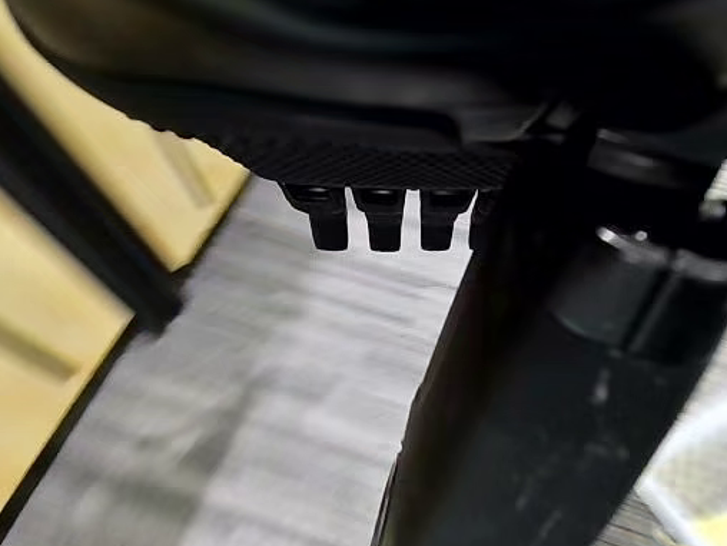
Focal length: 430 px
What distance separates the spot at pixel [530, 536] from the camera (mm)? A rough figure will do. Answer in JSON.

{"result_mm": 72}

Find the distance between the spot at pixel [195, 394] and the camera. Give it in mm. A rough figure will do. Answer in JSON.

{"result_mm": 759}

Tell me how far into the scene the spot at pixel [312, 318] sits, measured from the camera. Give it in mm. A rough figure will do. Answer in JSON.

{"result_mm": 824}

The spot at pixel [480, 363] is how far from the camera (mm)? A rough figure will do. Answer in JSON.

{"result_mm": 64}

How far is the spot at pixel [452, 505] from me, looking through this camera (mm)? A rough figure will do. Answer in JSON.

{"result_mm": 73}

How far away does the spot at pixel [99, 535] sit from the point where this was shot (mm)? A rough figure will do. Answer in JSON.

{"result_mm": 650}

